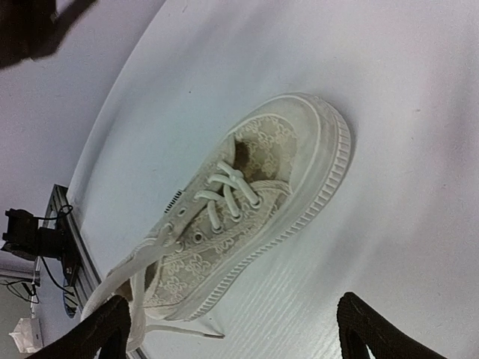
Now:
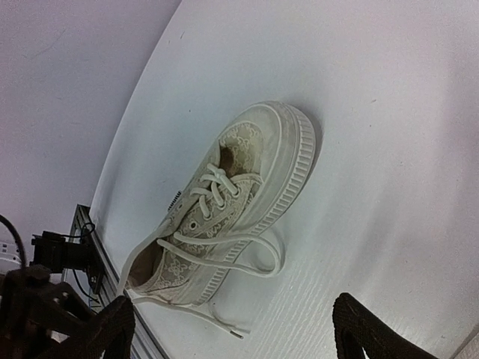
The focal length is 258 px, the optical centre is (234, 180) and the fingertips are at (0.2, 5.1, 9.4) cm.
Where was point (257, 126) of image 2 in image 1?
[288, 123]
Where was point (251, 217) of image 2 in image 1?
[271, 231]
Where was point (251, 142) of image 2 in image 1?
[277, 140]
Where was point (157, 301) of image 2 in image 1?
[147, 317]
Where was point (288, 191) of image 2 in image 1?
[316, 203]
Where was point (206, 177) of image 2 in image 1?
[216, 178]
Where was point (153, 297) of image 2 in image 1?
[142, 314]
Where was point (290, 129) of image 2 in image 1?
[329, 132]
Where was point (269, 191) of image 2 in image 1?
[297, 204]
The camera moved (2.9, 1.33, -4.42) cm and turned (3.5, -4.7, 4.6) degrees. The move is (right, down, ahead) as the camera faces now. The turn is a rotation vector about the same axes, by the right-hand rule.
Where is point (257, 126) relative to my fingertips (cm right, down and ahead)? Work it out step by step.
Same point in image 1: (288, 123)
Lens distortion: small
Without the rotation = (288, 123) rotated by (-3.5, 4.7, -4.6) degrees = (306, 133)
Parallax in x = 306 - 257 = 49 px
Pixels from centre = 306 - 234 = 72 px
Depth = (focal length * move right - pixels from centre * move ahead) / parallax = (258 * 2.9 - 72 * (-4.42)) / 49 = (748.2 - (-318.24)) / 49 = 1066.44 / 49 = 21.8 cm
Right of the camera = (x - centre x) * depth / focal length = (257 - 234) * 21.8 / 258 = 1.9 cm
Down from the camera = (y - centre y) * depth / focal length = (126 - 180) * 21.8 / 258 = -4.6 cm
Offset = (right, down, depth) - fingertips = (1.9, -4.6, 21.8) - (0.2, 5.1, 9.4) = (1.7, -9.7, 12.4) cm
Between the fingers? no
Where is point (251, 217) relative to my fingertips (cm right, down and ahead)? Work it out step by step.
Same point in image 1: (271, 231)
Lens distortion: small
Without the rotation = (271, 231) rotated by (-3.5, 4.7, -4.6) degrees = (298, 244)
Parallax in x = 298 - 251 = 47 px
Pixels from centre = 298 - 234 = 64 px
Depth = (focal length * move right - pixels from centre * move ahead) / parallax = (258 * 2.9 - 64 * (-4.42)) / 47 = (748.2 - (-282.88)) / 47 = 1031.08 / 47 = 21.9 cm
Right of the camera = (x - centre x) * depth / focal length = (251 - 234) * 21.9 / 258 = 1.4 cm
Down from the camera = (y - centre y) * depth / focal length = (217 - 180) * 21.9 / 258 = 3.1 cm
Offset = (right, down, depth) - fingertips = (1.4, 3.1, 21.9) - (0.2, 5.1, 9.4) = (1.2, -2.0, 12.5) cm
Between the fingers? no
